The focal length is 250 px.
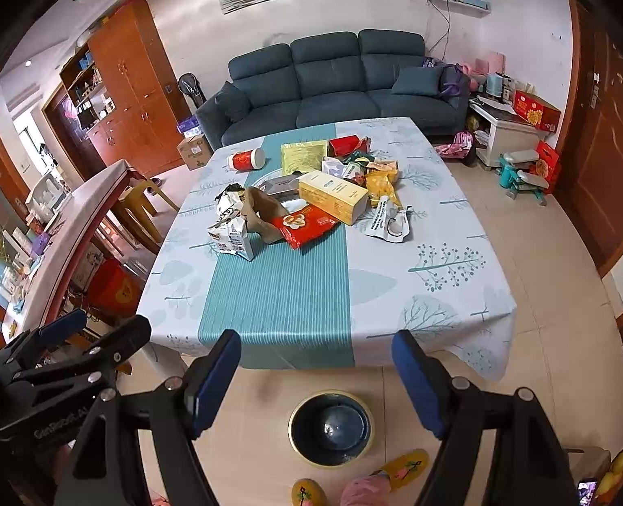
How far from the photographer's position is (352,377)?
830 millimetres

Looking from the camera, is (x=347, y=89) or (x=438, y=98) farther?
(x=347, y=89)

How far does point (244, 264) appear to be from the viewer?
1.326 feet

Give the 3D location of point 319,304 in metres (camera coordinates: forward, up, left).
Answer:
(0.329, -0.069, -0.011)

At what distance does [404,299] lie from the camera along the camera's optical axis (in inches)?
12.08

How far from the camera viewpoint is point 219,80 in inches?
77.35

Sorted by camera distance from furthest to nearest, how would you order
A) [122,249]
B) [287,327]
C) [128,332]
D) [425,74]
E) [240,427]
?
[122,249] → [425,74] → [240,427] → [287,327] → [128,332]

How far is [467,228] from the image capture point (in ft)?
1.168

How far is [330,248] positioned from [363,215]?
3.55 inches

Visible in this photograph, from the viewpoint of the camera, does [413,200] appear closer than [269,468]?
Yes

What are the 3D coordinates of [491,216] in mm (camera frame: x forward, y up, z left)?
(1159, 230, -1041)

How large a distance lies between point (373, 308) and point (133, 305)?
1.504 meters

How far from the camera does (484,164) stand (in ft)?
4.727

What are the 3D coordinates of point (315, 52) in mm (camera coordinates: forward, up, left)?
(1599, 1700, -26)

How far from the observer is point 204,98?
210.3cm

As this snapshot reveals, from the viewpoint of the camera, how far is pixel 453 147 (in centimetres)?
138.0

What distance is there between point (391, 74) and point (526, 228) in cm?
157.2

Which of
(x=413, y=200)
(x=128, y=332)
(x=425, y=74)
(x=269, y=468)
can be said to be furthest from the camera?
(x=425, y=74)

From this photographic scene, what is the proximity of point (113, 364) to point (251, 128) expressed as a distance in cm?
183.5

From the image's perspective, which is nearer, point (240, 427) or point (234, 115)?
point (240, 427)

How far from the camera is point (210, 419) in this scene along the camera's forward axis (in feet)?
0.257

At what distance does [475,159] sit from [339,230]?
178.0cm

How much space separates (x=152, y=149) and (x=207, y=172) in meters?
2.370
